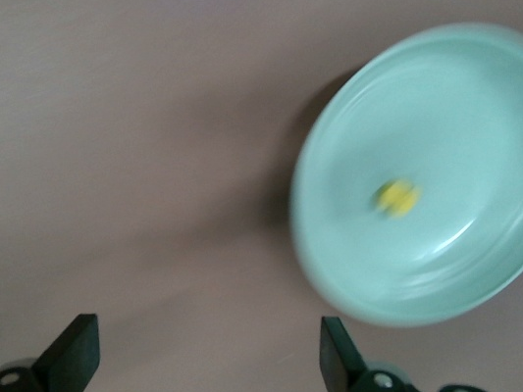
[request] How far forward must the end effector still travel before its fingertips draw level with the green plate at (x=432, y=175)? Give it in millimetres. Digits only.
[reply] 108
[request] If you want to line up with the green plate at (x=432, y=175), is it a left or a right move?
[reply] right
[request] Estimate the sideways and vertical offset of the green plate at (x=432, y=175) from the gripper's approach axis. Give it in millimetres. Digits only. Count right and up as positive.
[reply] [148, 55]
